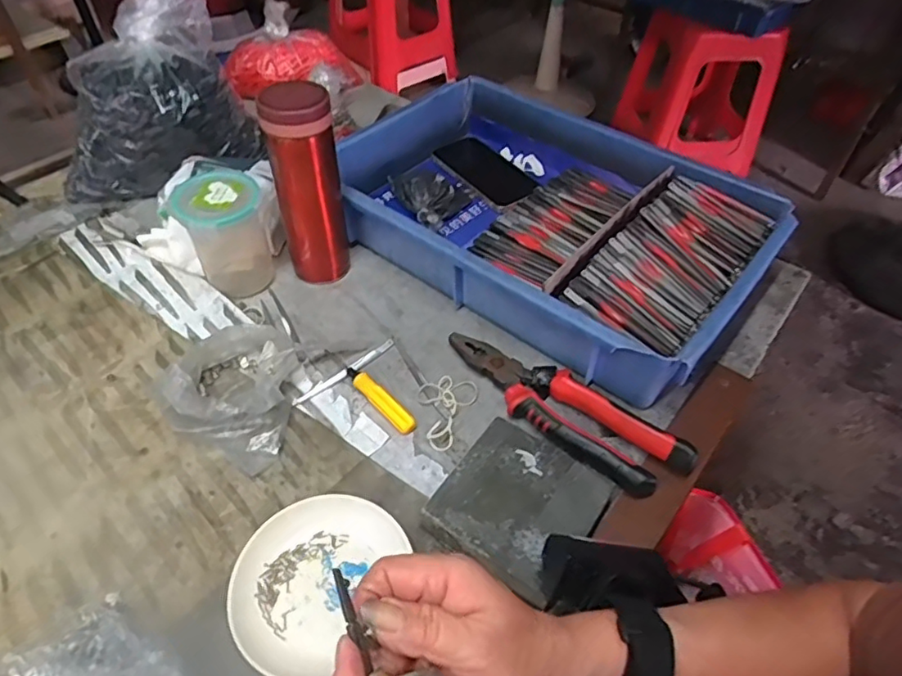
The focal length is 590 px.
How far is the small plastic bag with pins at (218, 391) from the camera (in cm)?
49.4
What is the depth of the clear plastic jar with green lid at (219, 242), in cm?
56.5
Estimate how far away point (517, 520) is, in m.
0.416
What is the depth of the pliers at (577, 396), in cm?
49.7
